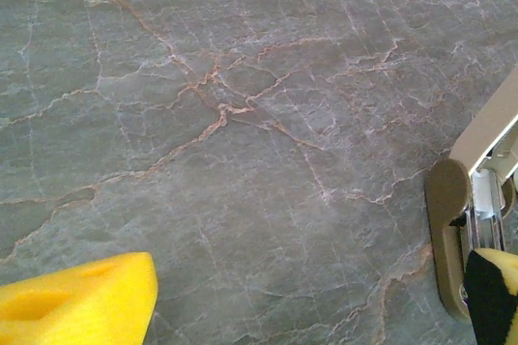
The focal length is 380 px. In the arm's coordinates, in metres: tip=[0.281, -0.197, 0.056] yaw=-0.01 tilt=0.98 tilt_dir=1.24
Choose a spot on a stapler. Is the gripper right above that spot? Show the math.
Stapler: at (469, 186)
Spot straight below the gripper: (255, 283)
Error right in the image ≈ 0.080 m
Error up in the image ≈ 0.037 m
Image right, in the arm's axes = (cos(yaw), sin(yaw)) = (cos(-0.01), sin(-0.01)) = (1.000, -0.010)
Image up, in the arm's axes = (-sin(yaw), cos(yaw)) = (0.010, 1.000)
Move = error right * image right + error up * image up = 0.080 * (1.000, -0.010) + 0.037 * (0.010, 1.000) = (0.080, 0.036) m
Target = tip + move = (0.281, -0.197) + (0.080, 0.036) = (0.361, -0.161) m
Length of the move = sqrt(0.080^2 + 0.036^2) = 0.088 m
Lined up (within 0.02 m)? 0.088 >= 0.02, so no
